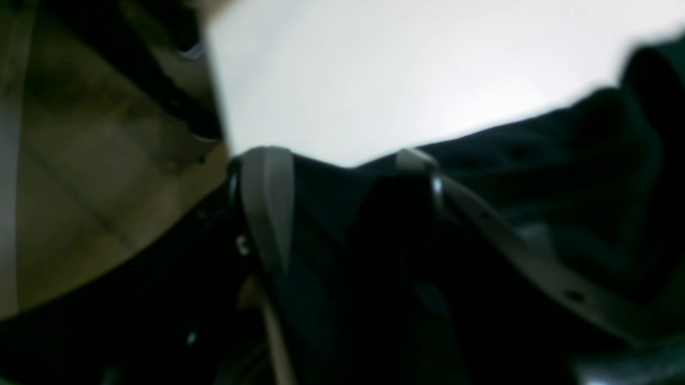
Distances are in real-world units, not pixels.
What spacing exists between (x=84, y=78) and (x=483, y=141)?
1.424m

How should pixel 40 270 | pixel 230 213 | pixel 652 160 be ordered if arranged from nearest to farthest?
pixel 230 213 → pixel 652 160 → pixel 40 270

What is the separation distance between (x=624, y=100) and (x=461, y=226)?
15.0cm

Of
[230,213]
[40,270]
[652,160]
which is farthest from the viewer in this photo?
[40,270]

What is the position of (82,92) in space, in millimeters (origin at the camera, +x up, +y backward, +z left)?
(361, -1071, 940)

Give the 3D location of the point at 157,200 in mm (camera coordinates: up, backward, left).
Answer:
(-25, -961, 596)

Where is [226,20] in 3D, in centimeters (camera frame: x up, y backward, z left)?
(10.6, -18.4, 7.1)

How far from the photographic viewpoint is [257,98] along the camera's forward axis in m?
0.173

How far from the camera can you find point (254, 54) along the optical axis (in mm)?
178

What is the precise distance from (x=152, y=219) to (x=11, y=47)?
0.881 metres

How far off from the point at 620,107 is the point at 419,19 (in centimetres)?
11.6

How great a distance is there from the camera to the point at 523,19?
16.7 cm

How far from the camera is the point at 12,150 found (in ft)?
3.385

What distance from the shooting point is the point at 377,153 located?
16.0 cm

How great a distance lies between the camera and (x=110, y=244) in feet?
3.110

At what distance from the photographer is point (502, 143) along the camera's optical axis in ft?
0.503

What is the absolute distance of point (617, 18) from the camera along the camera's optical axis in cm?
16.3

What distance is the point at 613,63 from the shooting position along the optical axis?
159mm

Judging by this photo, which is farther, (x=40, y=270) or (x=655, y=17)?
(x=40, y=270)

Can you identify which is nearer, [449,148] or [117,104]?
[449,148]

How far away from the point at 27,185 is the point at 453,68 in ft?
4.732

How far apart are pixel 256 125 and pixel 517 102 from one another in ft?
0.467

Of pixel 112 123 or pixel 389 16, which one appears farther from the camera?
pixel 112 123
